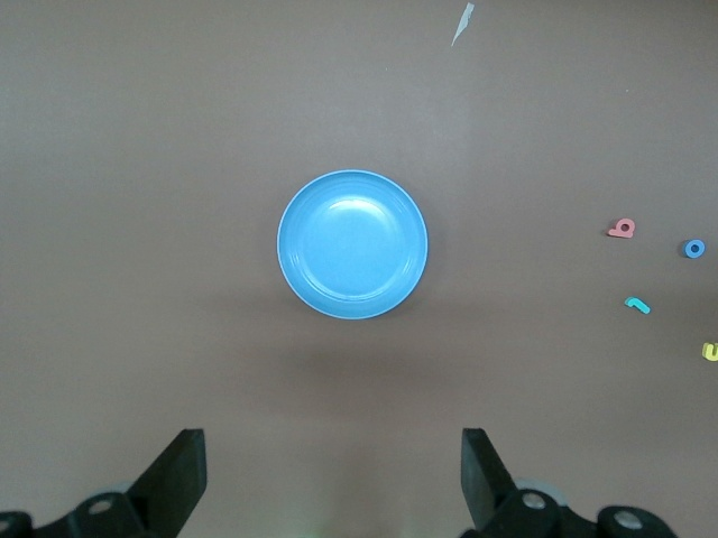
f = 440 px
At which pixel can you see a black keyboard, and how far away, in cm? black keyboard not visible
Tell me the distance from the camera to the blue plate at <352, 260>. 59.2 cm
